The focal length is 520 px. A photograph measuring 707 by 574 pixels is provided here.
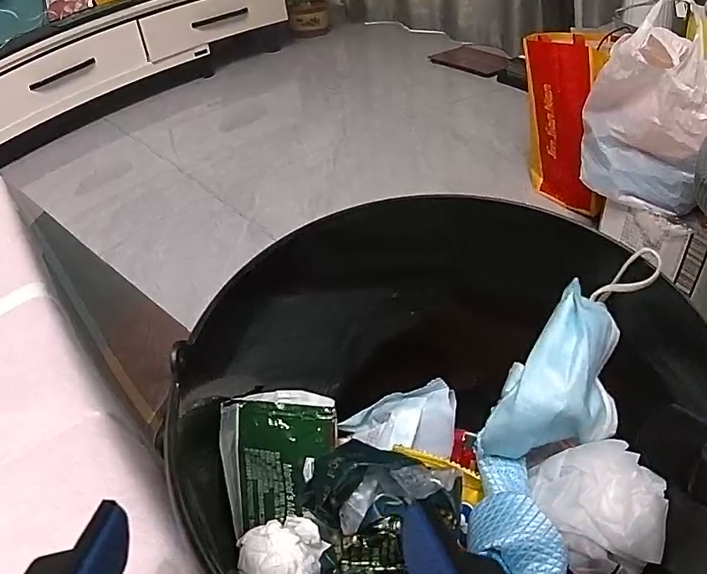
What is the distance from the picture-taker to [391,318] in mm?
264

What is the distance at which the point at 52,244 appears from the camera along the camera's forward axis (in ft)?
1.37

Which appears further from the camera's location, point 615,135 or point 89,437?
point 615,135

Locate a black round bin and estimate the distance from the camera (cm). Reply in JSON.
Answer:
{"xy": [369, 235], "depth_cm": 24.4}

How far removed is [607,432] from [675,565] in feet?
0.23

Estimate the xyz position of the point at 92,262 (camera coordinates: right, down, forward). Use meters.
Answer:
(-0.260, -0.032, 0.473)

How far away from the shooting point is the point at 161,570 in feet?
0.42

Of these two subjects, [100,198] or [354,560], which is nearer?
[354,560]

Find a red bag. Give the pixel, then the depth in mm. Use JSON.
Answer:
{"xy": [561, 118], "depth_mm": 915}

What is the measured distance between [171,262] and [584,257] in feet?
2.79

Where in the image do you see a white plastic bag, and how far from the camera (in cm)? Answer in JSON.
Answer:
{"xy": [603, 503], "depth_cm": 18.3}

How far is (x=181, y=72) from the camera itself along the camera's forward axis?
174.5 cm

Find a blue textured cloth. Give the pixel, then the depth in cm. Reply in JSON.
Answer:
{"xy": [524, 536], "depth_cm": 17.1}

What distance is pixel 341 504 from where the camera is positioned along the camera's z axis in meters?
0.18

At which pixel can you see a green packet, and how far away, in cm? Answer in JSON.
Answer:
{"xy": [273, 448], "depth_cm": 21.4}

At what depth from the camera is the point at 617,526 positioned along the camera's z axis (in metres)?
0.17

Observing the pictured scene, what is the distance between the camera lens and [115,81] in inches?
61.74

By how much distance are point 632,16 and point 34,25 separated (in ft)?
6.41

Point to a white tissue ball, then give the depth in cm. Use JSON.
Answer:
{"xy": [281, 566], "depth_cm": 15.8}

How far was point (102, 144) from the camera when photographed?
1.44 meters

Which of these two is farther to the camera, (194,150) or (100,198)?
(194,150)

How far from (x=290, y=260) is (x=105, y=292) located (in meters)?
0.34

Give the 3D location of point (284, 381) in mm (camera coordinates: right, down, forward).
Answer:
(-32, 44, 236)
